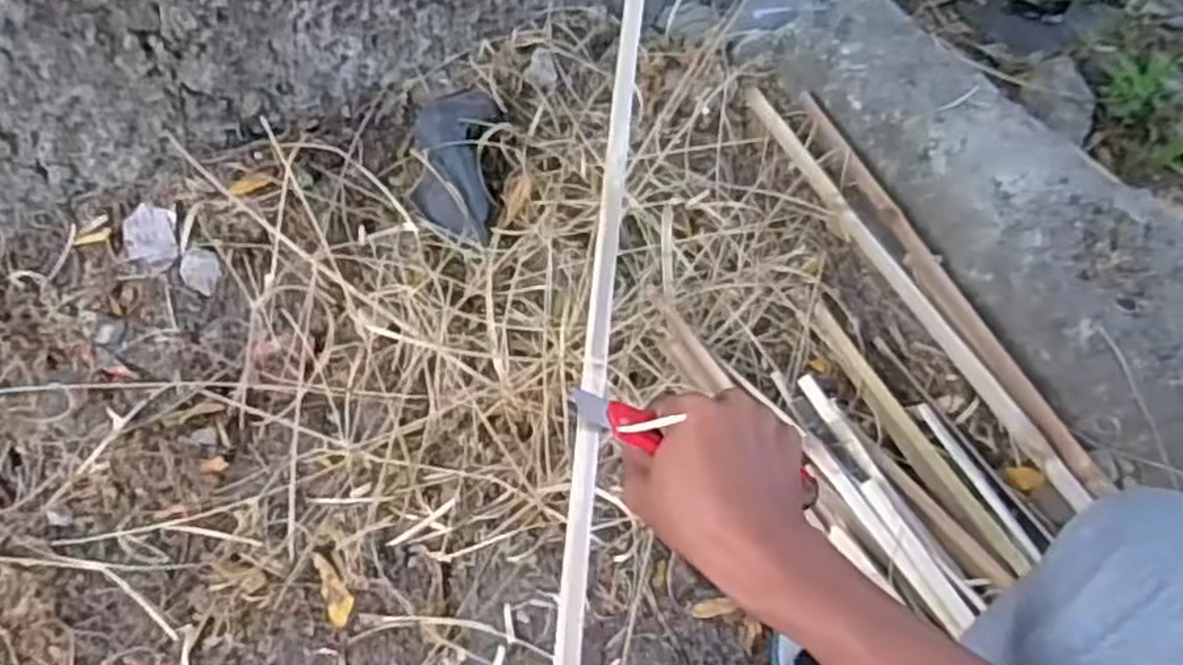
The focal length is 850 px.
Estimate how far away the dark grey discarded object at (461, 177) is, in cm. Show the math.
Endpoints: (472, 91), (461, 238)
Real size ≈ 17.1 cm
Size in pixels = √((472 − 461)² + (238 − 91)²) = 147 px
Depth = focal length × real size / size in pixels = 850 × 17.1 / 147 = 98.9 cm
